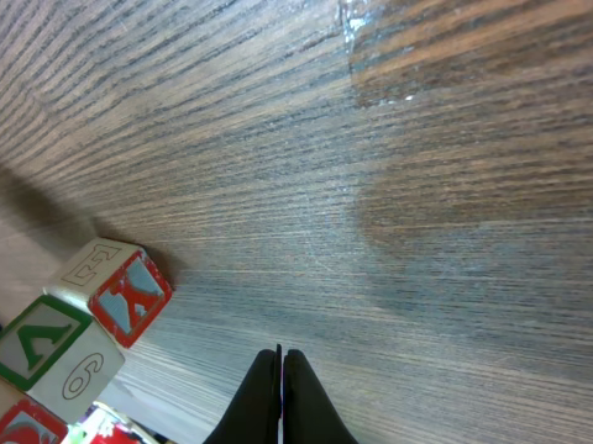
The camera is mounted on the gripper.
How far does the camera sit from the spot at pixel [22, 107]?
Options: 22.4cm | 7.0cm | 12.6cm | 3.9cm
12.6cm
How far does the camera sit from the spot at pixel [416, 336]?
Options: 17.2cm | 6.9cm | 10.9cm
10.9cm
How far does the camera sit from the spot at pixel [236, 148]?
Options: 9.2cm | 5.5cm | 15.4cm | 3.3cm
9.2cm
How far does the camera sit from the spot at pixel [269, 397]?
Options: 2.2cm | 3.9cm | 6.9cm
6.9cm
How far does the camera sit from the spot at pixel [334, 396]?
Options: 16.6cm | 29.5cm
16.6cm
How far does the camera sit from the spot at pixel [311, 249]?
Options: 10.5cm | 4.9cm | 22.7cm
10.5cm
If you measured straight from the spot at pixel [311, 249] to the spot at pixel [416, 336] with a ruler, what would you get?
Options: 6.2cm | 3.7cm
3.7cm
